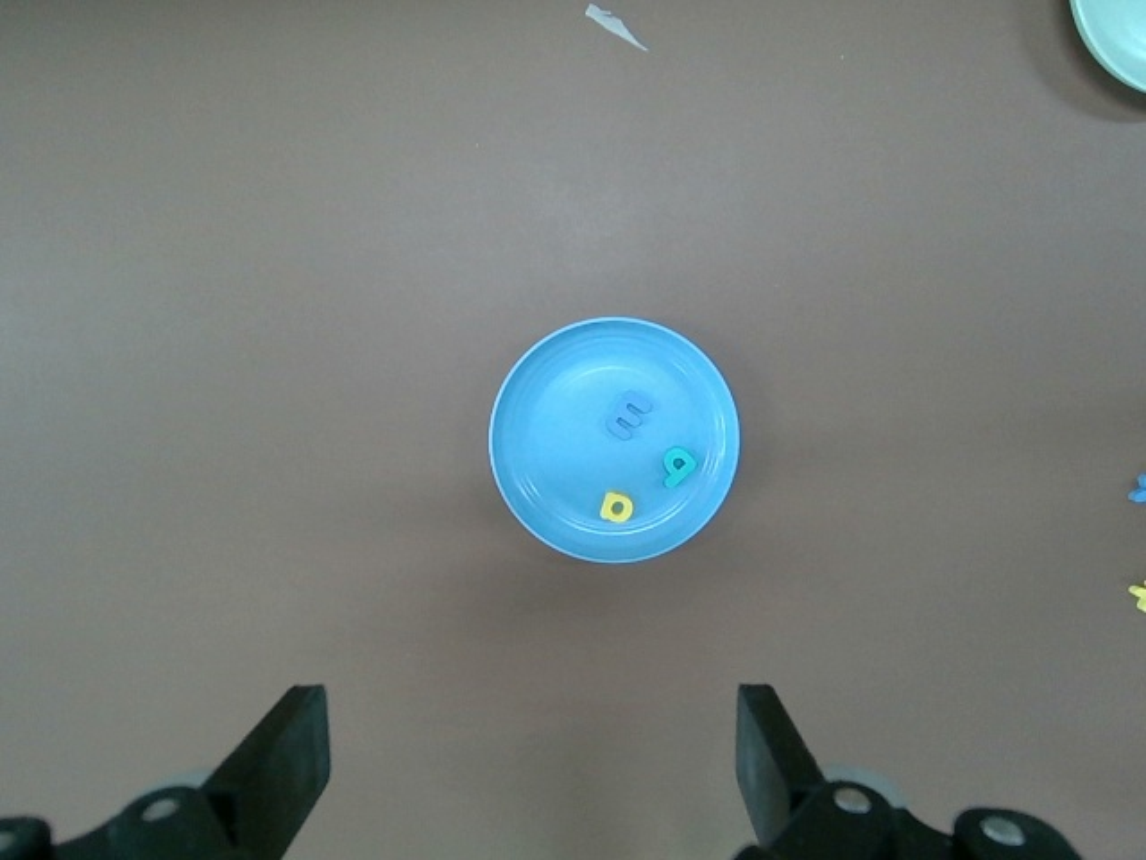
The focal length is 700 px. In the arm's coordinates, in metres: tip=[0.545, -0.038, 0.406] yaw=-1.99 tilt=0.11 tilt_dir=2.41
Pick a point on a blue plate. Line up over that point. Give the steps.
Blue plate: at (615, 429)
Spot straight below the gripper: (582, 420)
Error right in the picture ≈ 0.025 m
Error up in the picture ≈ -0.007 m
Picture right, in the arm's axes = (cos(yaw), sin(yaw)) = (cos(-1.99), sin(-1.99)) = (-0.407, -0.913)
Picture up, in the arm's axes = (-sin(yaw), cos(yaw)) = (0.913, -0.407)
Move = error right × picture right + error up × picture up = 0.025 × (-0.407, -0.913) + (-0.007) × (0.913, -0.407) = (-0.017, -0.020) m
Target = tip + move = (0.545, -0.038) + (-0.017, -0.020) = (0.528, -0.058) m
Distance to move = √((-0.017)² + (-0.020)²) = 0.026 m
Lined up to begin with (within 0.02 m)? 0.026 ≥ 0.02, so no
